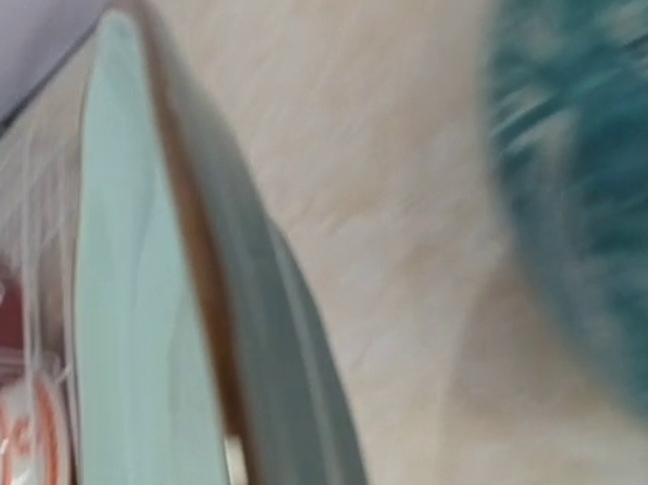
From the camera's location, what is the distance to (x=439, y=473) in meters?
0.281

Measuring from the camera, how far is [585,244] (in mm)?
203

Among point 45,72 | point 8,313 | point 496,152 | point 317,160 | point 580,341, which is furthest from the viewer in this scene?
point 45,72

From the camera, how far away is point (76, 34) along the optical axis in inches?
26.82

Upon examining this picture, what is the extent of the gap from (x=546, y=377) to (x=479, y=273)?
0.045 meters

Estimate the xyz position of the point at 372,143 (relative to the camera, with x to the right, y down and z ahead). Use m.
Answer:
(0.020, -0.041, 0.323)

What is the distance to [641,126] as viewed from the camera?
0.199m

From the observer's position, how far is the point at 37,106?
2.384 ft

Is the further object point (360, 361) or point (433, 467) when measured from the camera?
point (360, 361)

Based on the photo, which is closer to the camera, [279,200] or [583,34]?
[583,34]

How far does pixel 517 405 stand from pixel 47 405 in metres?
0.374

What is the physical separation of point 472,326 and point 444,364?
20 mm

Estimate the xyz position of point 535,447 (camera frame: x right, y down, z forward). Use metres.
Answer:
(0.068, 0.067, 0.248)

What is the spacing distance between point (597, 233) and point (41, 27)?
59.1cm

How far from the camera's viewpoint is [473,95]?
0.279m

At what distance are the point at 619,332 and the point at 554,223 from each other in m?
0.035

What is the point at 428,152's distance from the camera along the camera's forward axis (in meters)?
0.296

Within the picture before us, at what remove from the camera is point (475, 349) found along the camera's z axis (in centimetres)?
27.2

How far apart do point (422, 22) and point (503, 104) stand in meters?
0.093

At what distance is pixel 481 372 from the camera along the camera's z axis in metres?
0.269

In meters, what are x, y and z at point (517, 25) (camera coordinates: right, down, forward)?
(0.056, -0.063, 0.221)

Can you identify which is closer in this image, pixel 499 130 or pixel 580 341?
pixel 580 341

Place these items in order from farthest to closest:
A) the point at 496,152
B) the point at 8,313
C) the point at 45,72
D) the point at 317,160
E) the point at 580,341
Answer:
the point at 45,72, the point at 8,313, the point at 317,160, the point at 496,152, the point at 580,341
